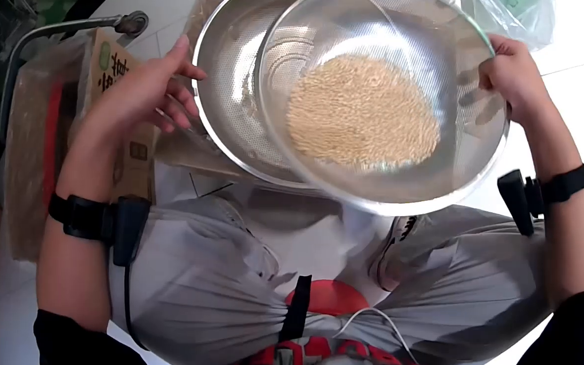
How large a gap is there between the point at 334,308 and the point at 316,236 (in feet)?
0.643

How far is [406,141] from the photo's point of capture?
1.143 feet

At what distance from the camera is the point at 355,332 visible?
433 mm

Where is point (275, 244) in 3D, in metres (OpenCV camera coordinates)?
(-0.044, 0.161, 0.785)

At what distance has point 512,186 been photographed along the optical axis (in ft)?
0.826

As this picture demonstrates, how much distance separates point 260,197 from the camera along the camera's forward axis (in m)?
0.782

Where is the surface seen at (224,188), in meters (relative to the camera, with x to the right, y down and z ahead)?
(-0.178, 0.016, 0.790)

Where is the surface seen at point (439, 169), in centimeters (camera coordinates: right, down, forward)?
(17.1, -1.6, 32.4)

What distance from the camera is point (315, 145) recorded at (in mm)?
346

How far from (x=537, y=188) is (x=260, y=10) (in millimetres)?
513

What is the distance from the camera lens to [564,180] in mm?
206

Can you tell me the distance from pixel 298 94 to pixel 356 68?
8.4 cm

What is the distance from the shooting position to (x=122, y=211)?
265 millimetres

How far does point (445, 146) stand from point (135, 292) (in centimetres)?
40.9

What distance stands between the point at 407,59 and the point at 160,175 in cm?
71.8

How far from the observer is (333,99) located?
35.3cm

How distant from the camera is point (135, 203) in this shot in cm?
27.1
